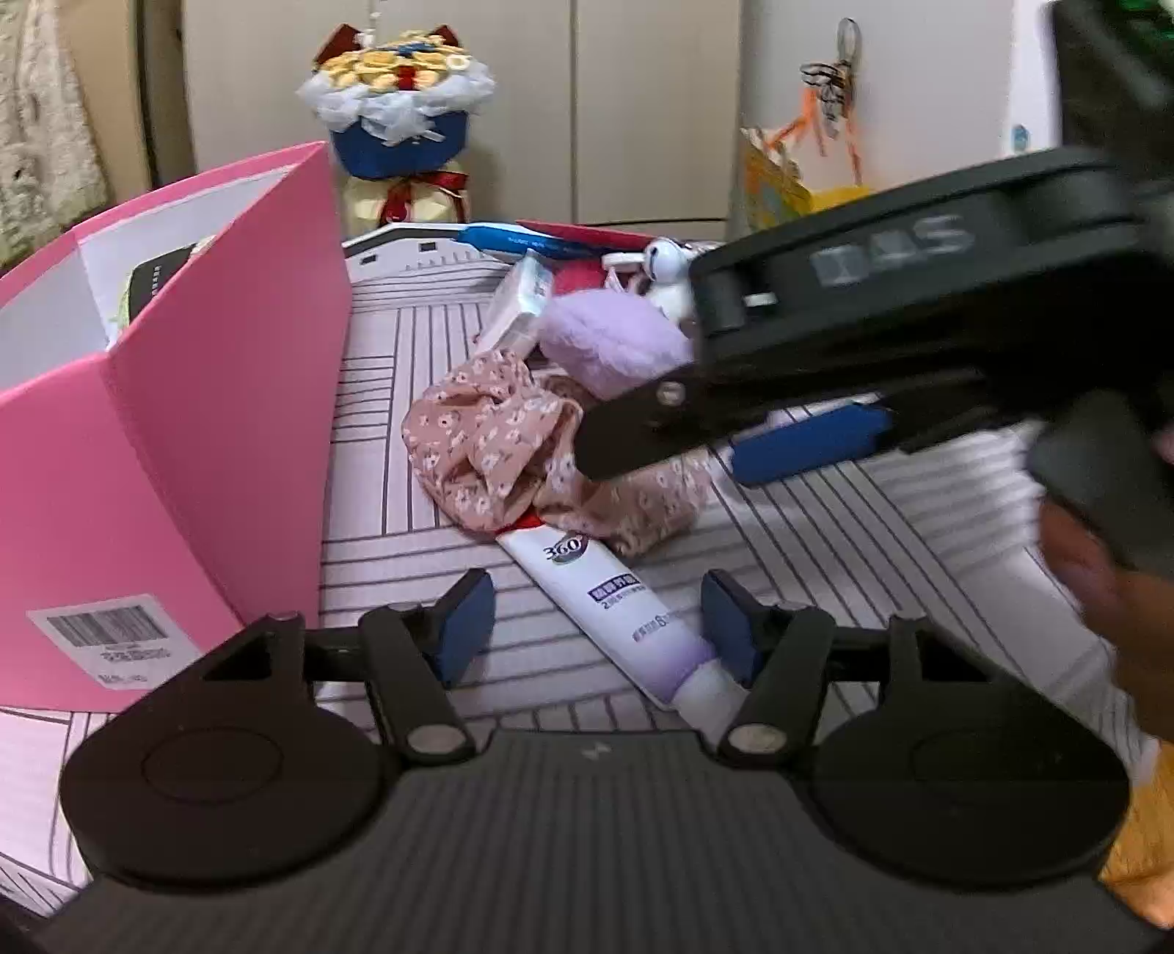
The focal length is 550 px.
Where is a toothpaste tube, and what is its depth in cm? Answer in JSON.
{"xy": [670, 660], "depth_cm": 13.8}
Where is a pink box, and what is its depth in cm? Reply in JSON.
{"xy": [165, 461], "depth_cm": 7.9}
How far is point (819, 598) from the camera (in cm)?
16.8
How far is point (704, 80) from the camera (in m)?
0.884
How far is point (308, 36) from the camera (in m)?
0.629
